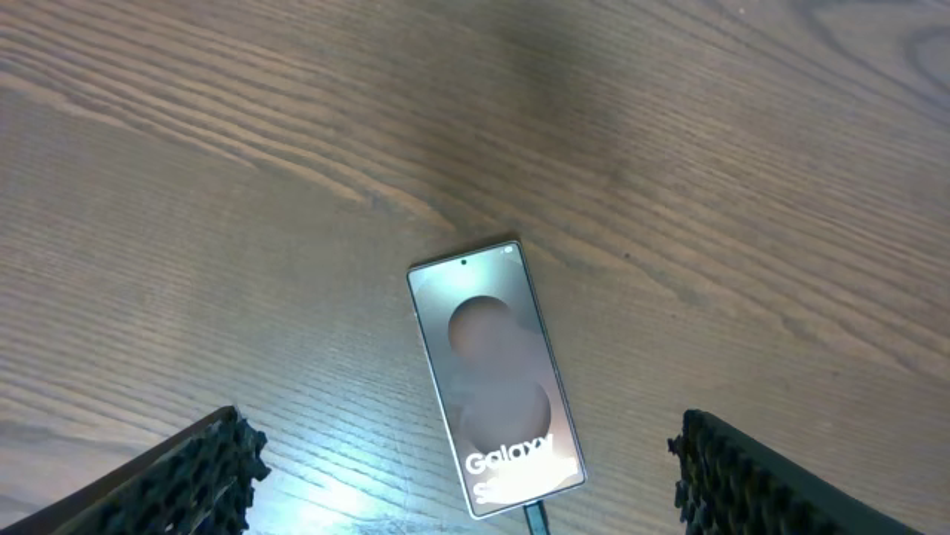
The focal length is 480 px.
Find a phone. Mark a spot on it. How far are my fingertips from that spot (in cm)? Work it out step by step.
Where the fingertips would meet: at (473, 438), depth ≈ 9.5 cm
Phone: at (496, 378), depth ≈ 31.0 cm
Ahead = object depth − fingertip depth = 31.0 − 9.5 = 21.5 cm
Right of the fingertips ≈ 1.2 cm
Down from the fingertips ≈ 3.7 cm
Straight-line distance = √(ahead² + right² + down²) = √(21.5² + 1.2² + 3.7²) = 21.8 cm
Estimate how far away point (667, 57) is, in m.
0.36
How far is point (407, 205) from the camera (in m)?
0.33
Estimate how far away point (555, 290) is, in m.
0.33
